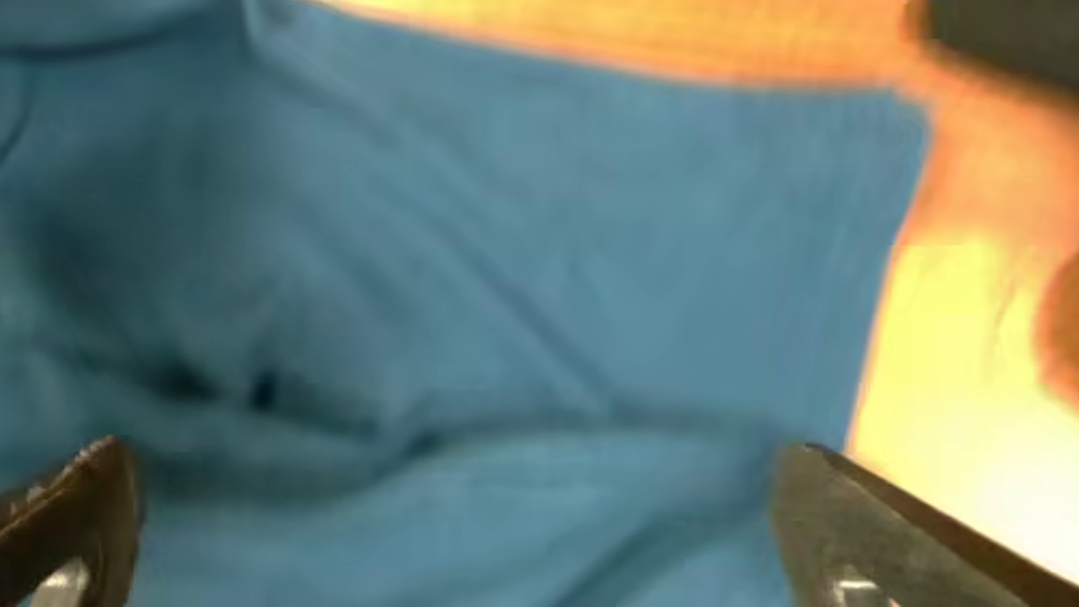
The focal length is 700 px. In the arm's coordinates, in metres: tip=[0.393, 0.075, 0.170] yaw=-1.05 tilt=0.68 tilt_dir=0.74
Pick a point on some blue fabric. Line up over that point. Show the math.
Blue fabric: pixel (446, 285)
Going straight down, the gripper lands at: (554, 417)
Gap right in the image ≈ -0.042 m
Gap up in the image ≈ 0.051 m
Image right, in the arm's axes = (cos(yaw), sin(yaw)) = (cos(-1.05), sin(-1.05)) = (0.498, -0.867)
Image up, in the arm's axes = (-sin(yaw), cos(yaw)) = (0.867, 0.498)
Move = gap right · image right + gap up · image up = -0.042 · (0.498, -0.867) + 0.051 · (0.867, 0.498) = (0.023, 0.062) m
Goal = tip + move = (0.393, 0.075) + (0.023, 0.062) = (0.416, 0.137) m
Length of the move = √(0.023² + 0.062²) = 0.066 m
Lined up to begin with (within 0.02 m)? 0.066 ≥ 0.02, so no
